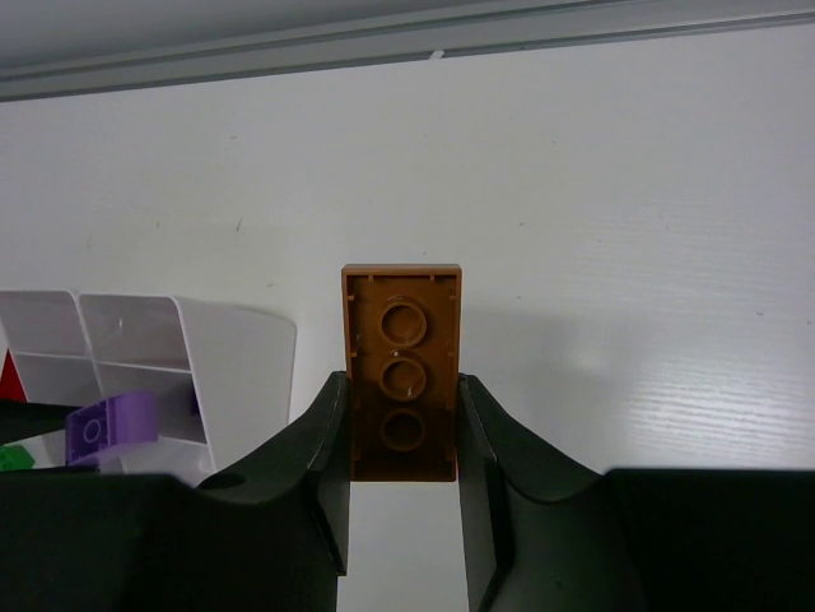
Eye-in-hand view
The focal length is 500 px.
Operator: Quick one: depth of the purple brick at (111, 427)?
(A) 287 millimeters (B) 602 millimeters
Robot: (A)
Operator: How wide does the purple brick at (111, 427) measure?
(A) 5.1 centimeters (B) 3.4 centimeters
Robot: (B)
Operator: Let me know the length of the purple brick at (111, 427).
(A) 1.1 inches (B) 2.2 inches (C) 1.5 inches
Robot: (B)
